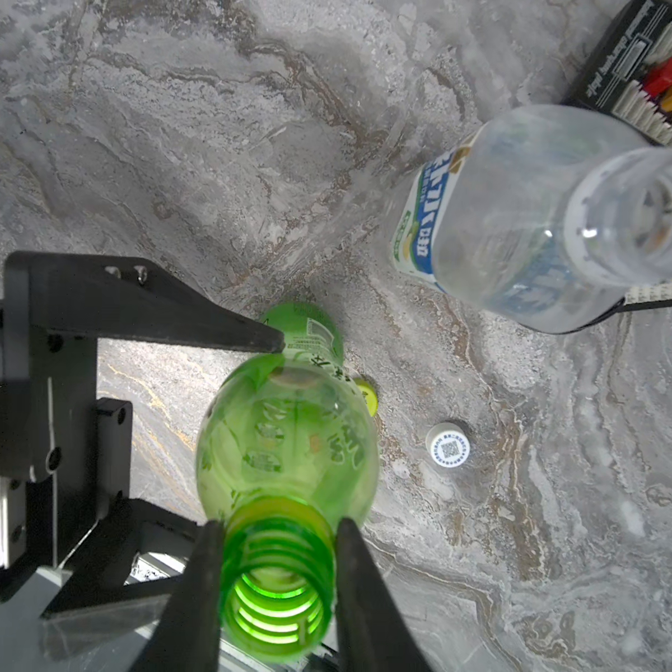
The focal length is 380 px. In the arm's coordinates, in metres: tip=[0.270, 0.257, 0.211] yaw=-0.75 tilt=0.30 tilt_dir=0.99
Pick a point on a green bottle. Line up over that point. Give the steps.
Green bottle: pixel (285, 519)
Where the gripper would land: (285, 543)
Gap right in the picture ≈ 0.000 m
Gap up in the picture ≈ 0.010 m
Picture right, in the arm's axes = (cos(yaw), sin(yaw)) = (cos(-0.75), sin(-0.75)) = (0.732, -0.682)
Picture up, in the arm's axes = (-sin(yaw), cos(yaw)) = (0.682, 0.732)
Move = gap right · picture right + gap up · picture up = 0.000 · (0.732, -0.682) + 0.010 · (0.682, 0.732) = (0.007, 0.007) m
Goal = tip + move = (0.270, 0.257) + (0.007, 0.007) = (0.277, 0.264) m
Length of the move = √(0.007² + 0.007²) = 0.010 m
Lined up to begin with (within 0.02 m)? 0.010 < 0.02, so yes
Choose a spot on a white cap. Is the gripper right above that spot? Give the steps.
White cap: pixel (446, 439)
Where the gripper would land: (285, 543)
Gap right in the picture ≈ 0.115 m
Gap up in the picture ≈ -0.060 m (as if seen from straight overhead; perspective puts the point's pixel above the landing spot)
Picture right, in the arm's axes = (cos(yaw), sin(yaw)) = (cos(-0.75), sin(-0.75)) = (0.732, -0.682)
Picture up, in the arm's axes = (-sin(yaw), cos(yaw)) = (0.682, 0.732)
Move = gap right · picture right + gap up · picture up = 0.115 · (0.732, -0.682) + (-0.060) · (0.682, 0.732) = (0.043, -0.122) m
Goal = tip + move = (0.270, 0.257) + (0.043, -0.122) = (0.313, 0.135) m
Length of the move = √(0.043² + (-0.122)²) = 0.129 m
Lined up (within 0.02 m)? 0.129 ≥ 0.02, so no
